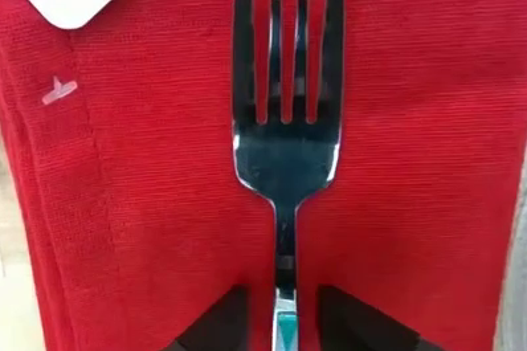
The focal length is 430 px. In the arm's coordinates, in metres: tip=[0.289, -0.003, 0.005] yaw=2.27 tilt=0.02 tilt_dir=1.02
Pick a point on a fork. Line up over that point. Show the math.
Fork: at (286, 150)
Spot straight below the gripper: (284, 304)
Error right in the picture ≈ -0.001 m
Error up in the picture ≈ 0.040 m
Picture right, in the arm's axes = (cos(yaw), sin(yaw)) = (cos(2.27), sin(2.27)) = (-0.644, 0.765)
Picture up, in the arm's axes = (-sin(yaw), cos(yaw)) = (-0.765, -0.644)
Move = error right × picture right + error up × picture up = -0.001 × (-0.644, 0.765) + 0.040 × (-0.765, -0.644) = (-0.030, -0.027) m
Goal = tip + move = (0.289, -0.003) + (-0.030, -0.027) = (0.259, -0.030) m
Length of the move = √((-0.030)² + (-0.027)²) = 0.040 m
Lined up already (within 0.02 m)? 0.040 ≥ 0.02, so no
